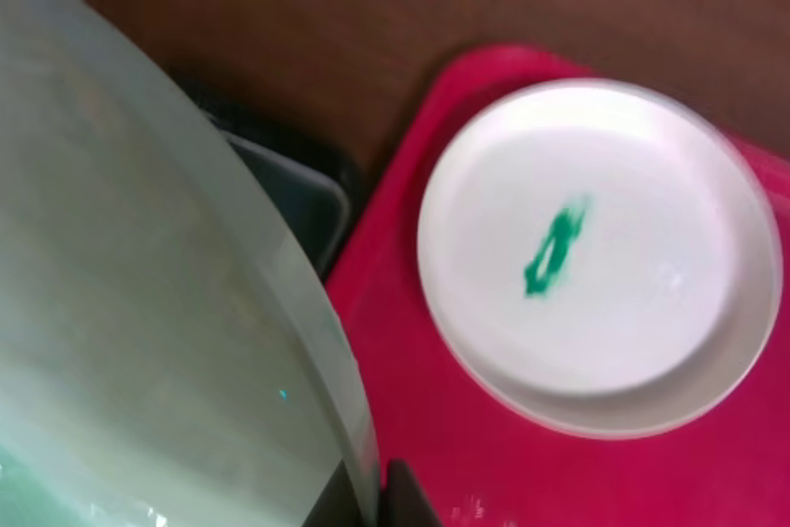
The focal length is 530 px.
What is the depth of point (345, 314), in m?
0.279
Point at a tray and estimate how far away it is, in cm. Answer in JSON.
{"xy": [746, 498], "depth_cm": 26.8}
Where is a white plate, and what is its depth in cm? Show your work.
Pixel: (599, 251)
Endpoints: (468, 125), (731, 388)
Size in the image = √((731 - 468)² + (388 - 125)²) = 372 px
Physical size ≈ 19.1 cm
Distance from the camera = focal length × physical size / size in the image = 530 × 19.1 / 372 = 27.2 cm
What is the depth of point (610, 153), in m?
0.299
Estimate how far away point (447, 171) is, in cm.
28.2
